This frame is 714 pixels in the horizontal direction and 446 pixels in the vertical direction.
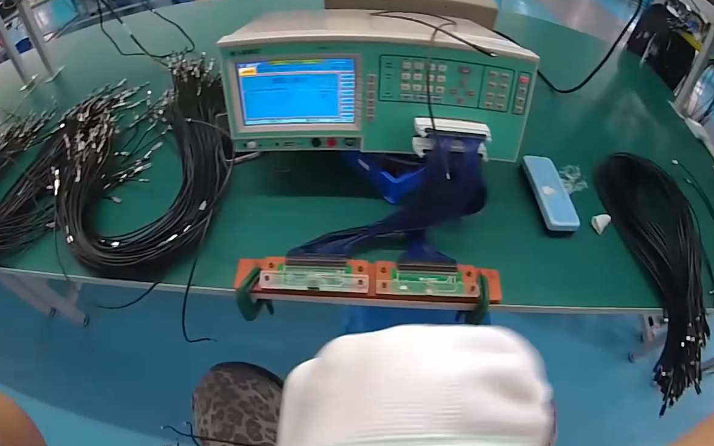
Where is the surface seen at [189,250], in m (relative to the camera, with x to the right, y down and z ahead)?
(-0.235, 0.036, 0.486)

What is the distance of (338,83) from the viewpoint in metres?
0.466

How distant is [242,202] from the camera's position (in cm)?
57.8

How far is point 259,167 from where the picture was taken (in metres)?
0.625

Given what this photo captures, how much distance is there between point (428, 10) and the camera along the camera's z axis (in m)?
0.692

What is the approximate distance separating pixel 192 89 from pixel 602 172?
87.2 centimetres

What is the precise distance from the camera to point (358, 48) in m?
0.427

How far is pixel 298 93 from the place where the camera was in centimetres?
47.4

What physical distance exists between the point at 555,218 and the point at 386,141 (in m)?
0.297

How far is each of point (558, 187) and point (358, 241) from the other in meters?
0.374

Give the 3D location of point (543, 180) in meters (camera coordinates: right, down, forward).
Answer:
(0.328, -0.081, 0.594)

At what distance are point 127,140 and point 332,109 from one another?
477 mm

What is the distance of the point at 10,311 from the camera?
1076mm

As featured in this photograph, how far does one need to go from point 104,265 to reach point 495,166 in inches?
26.28

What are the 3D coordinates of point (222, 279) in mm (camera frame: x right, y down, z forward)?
(-187, 77, 493)

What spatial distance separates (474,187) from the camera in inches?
18.71

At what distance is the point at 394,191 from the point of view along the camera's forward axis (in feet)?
1.801
